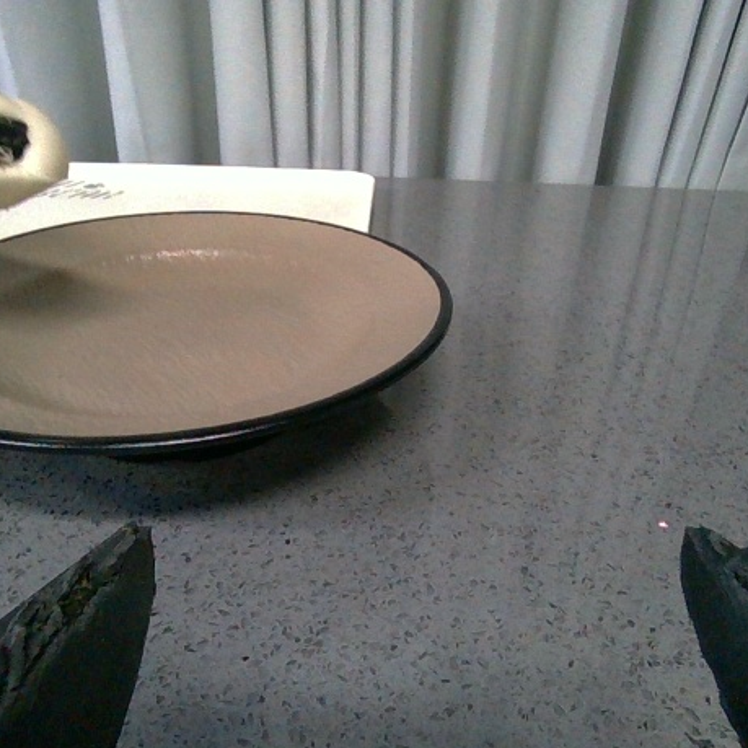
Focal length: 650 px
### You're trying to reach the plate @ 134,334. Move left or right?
left

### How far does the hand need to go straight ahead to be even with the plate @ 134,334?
roughly 18.8 cm

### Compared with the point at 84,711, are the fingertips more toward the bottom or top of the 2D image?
top

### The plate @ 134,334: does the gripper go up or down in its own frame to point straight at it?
down

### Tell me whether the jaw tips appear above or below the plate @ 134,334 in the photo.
below

